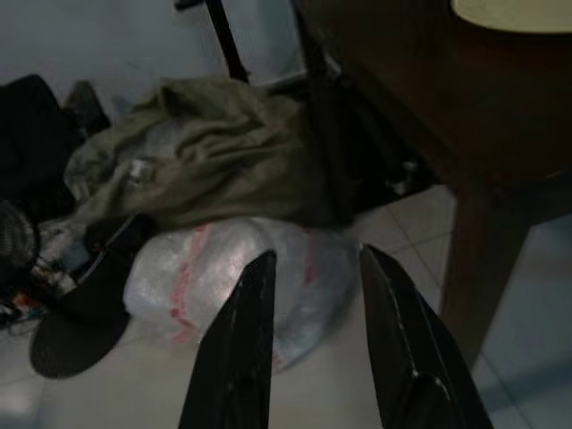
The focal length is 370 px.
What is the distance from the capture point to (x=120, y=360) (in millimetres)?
947

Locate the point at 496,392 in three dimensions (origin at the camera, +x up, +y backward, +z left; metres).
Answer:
(-0.363, -0.747, -0.412)

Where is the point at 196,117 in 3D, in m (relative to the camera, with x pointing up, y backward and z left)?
(0.260, -0.992, 0.260)

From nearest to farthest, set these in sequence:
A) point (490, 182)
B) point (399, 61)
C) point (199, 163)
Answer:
point (490, 182)
point (399, 61)
point (199, 163)

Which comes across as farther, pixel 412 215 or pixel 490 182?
pixel 412 215

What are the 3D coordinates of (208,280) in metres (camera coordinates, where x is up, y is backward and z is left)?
(-0.134, -0.739, 0.169)

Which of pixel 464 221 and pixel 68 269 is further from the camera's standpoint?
pixel 68 269

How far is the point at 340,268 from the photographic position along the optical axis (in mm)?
915

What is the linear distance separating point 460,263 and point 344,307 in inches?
23.87

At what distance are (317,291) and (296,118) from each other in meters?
0.417

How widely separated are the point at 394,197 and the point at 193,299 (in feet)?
2.199

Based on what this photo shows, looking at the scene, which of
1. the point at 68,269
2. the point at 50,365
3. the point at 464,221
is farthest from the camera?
the point at 68,269

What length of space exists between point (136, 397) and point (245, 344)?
0.971 meters

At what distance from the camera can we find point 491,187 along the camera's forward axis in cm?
24.0

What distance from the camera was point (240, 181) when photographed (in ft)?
2.750

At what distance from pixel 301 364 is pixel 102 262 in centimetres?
76.2

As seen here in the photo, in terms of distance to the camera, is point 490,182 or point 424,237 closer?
point 490,182

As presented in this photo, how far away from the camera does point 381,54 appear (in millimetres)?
390

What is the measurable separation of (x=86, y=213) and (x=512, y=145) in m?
0.826

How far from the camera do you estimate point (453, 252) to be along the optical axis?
34.2 cm

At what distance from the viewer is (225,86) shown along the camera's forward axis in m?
0.993

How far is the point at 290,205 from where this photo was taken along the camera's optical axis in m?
0.897

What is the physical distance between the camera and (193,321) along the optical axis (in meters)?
0.752
